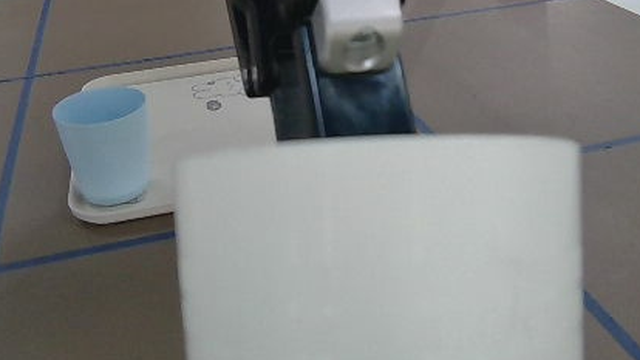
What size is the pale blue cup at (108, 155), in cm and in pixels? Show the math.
True size ≈ 10.4 cm
Edges: (95, 88), (118, 205)
Size in pixels = √((118 − 95)² + (205 − 88)²) = 119 px
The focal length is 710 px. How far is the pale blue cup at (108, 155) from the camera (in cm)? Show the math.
Depth = focal length × true size ÷ size in pixels = 710 × 10.4 ÷ 119 = 62.1 cm
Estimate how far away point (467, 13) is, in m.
1.029
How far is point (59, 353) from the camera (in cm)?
45.9
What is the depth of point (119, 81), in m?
0.855
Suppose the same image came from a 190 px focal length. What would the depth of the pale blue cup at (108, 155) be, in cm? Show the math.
Depth = focal length × true size ÷ size in pixels = 190 × 10.4 ÷ 119 = 16.6 cm
